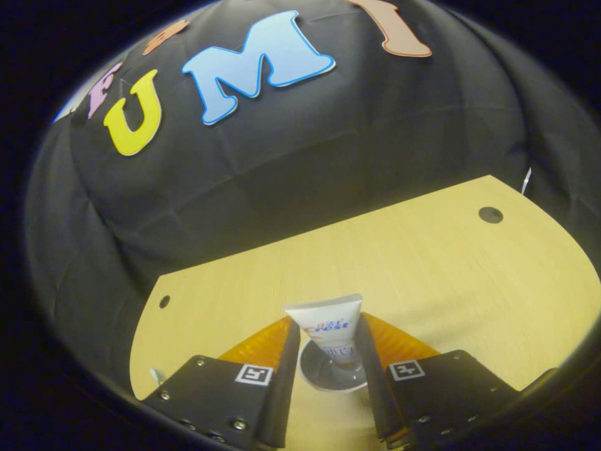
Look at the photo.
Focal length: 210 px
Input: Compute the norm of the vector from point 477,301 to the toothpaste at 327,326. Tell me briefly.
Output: Close to 23.1 cm.
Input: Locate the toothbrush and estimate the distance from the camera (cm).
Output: I don't see a toothbrush.
